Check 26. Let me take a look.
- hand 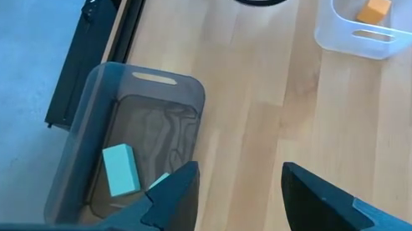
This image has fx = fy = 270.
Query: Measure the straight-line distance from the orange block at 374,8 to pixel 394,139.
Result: Around 8 inches.
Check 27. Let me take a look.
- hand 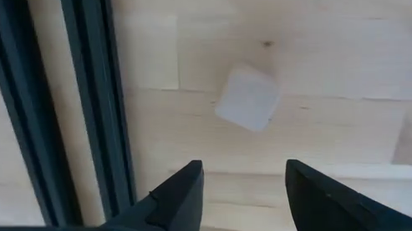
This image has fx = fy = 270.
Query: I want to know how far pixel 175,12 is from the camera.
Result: Around 7 inches.
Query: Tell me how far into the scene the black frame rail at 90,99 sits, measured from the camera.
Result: Around 7 inches.
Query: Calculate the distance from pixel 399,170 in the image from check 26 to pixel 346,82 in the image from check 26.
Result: Around 6 inches.
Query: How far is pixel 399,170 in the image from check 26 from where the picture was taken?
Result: Around 14 inches.
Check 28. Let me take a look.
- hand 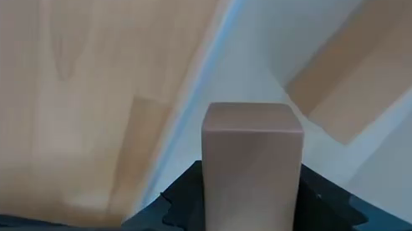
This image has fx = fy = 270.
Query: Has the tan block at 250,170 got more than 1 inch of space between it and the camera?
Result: Yes.
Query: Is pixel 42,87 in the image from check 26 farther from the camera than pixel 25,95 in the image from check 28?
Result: Yes.
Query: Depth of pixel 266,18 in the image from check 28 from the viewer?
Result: Around 5 inches.
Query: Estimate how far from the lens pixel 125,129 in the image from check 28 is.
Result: Around 6 inches.
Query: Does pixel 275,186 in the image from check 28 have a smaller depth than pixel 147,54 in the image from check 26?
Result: Yes.
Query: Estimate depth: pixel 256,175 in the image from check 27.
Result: Around 8 inches.
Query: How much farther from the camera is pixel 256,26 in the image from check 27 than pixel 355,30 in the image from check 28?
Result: 1 inch.
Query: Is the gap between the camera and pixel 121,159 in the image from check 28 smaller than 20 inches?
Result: Yes.
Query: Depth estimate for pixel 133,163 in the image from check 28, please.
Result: Around 7 inches.
